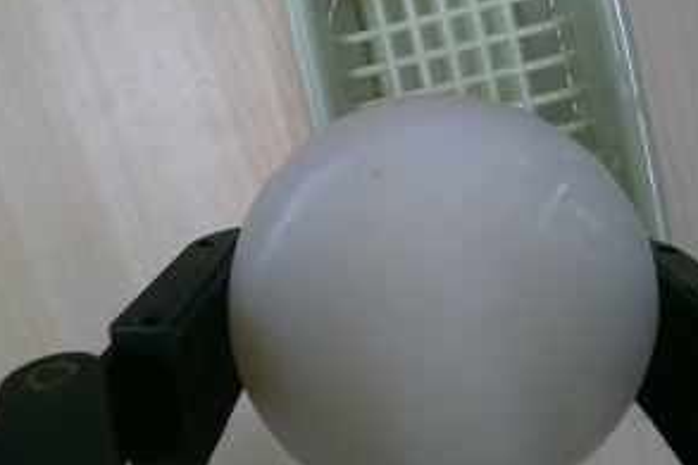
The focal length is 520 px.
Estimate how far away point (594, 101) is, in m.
0.14
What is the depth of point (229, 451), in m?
0.17
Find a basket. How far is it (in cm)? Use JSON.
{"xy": [456, 17], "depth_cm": 14.4}
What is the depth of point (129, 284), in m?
0.17
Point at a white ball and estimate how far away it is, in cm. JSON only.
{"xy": [444, 294], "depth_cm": 7.0}
